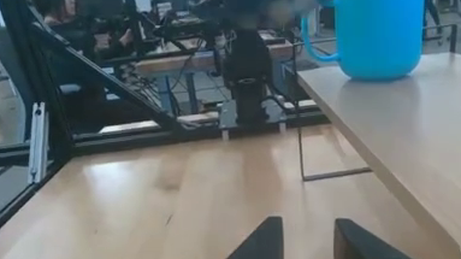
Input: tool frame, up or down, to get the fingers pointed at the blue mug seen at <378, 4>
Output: Up.
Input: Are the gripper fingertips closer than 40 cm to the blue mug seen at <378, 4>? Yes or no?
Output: Yes.
